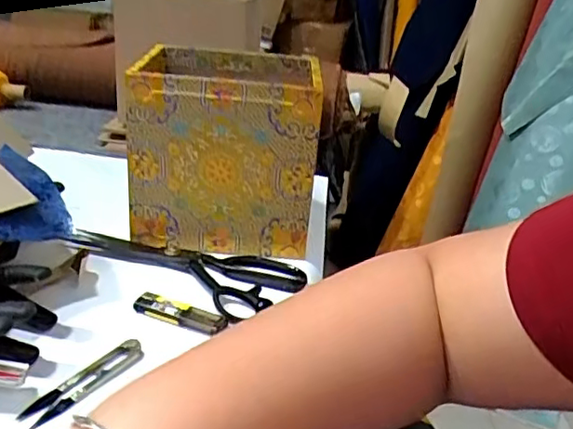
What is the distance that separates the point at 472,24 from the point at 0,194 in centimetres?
126.8

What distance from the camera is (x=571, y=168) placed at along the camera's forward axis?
1279 millimetres

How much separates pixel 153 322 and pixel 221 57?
1.009ft

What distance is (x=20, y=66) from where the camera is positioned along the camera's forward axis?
3.241 ft

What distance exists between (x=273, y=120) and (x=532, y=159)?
0.946 metres

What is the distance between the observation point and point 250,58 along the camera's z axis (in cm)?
63.2

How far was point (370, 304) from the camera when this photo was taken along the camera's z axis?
1.124 feet

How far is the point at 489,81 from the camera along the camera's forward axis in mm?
1555

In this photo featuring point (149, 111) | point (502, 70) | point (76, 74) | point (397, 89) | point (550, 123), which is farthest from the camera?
point (502, 70)

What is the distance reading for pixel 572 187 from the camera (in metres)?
1.305

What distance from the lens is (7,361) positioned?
16.26 inches

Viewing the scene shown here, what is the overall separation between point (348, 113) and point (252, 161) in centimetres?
48.8

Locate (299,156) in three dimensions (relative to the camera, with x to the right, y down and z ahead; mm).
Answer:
(12, -55, 565)

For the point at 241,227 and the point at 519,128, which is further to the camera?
the point at 519,128

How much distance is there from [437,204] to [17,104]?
123.6 cm

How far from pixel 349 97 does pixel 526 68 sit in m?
0.572

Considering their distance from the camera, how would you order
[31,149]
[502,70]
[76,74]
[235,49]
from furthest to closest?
[502,70] → [76,74] → [31,149] → [235,49]

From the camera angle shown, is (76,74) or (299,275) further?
(76,74)

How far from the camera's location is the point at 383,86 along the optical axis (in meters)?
1.015

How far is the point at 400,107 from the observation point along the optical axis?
1.066 m

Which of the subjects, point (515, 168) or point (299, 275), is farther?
point (515, 168)

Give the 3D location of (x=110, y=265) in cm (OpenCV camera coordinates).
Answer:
(-17.4, 5.0, 58.8)

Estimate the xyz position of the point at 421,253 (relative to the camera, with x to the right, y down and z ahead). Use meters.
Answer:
(0.088, 0.025, 0.389)
